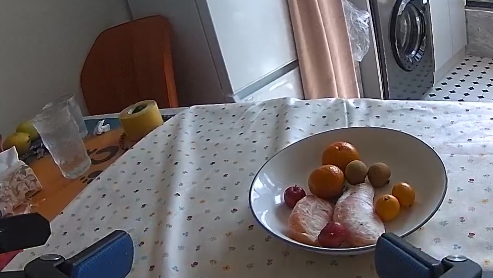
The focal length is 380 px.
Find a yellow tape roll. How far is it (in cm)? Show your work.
Position in the image: (140, 118)
Endpoints: (123, 127), (159, 112)
Span in pixels = √((159 - 123)² + (127 - 112)²) = 39 px
Actual span ≈ 7.5 cm
Distance from the camera = focal length · actual span / span in pixels = 380 · 7.5 / 39 = 73.1 cm
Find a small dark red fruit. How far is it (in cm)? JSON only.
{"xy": [292, 194], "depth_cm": 39.6}
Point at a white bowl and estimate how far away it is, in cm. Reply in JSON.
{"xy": [413, 162], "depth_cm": 38.5}
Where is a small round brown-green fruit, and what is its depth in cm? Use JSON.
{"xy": [380, 171], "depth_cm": 38.6}
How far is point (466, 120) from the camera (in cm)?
46.9
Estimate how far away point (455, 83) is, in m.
2.08
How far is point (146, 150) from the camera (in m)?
0.62
